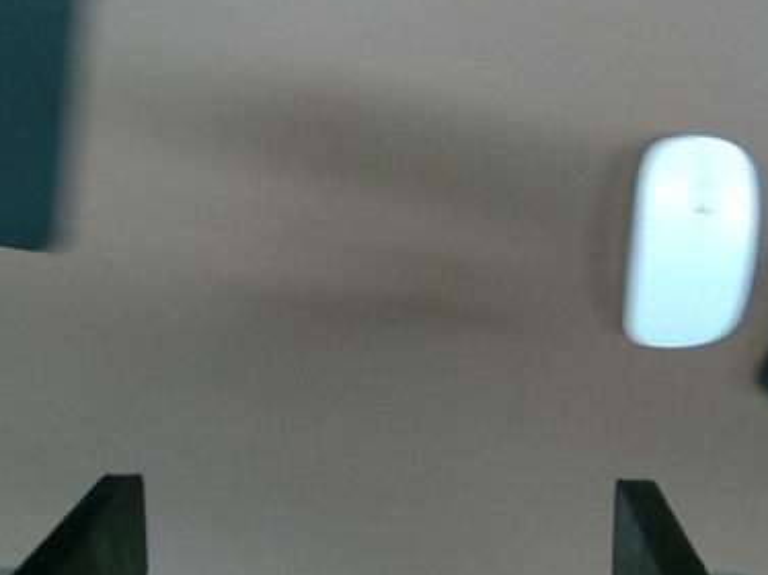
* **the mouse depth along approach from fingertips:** 9.5 in
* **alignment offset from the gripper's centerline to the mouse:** 5.6 in right, 0.4 in up
